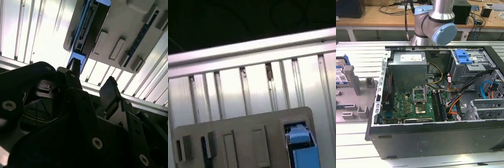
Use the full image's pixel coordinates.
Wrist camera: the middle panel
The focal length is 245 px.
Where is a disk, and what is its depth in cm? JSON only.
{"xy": [304, 155], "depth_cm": 20.3}
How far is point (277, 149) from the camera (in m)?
0.353
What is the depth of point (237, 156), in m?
0.354
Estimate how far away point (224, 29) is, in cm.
120.0
